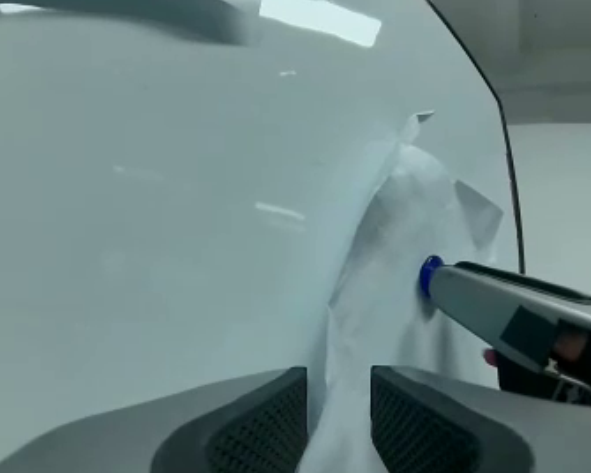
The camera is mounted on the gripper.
[INFO] relative depth pixel (450, 48) wrt pixel (235, 83): 8.0 inches
[INFO] relative depth pixel (549, 240) wrt pixel (403, 332): 30.8 inches
[INFO] relative depth pixel (524, 18) wrt pixel (350, 420): 42.4 inches
[INFO] estimated depth of pixel (164, 262): 3.5 inches
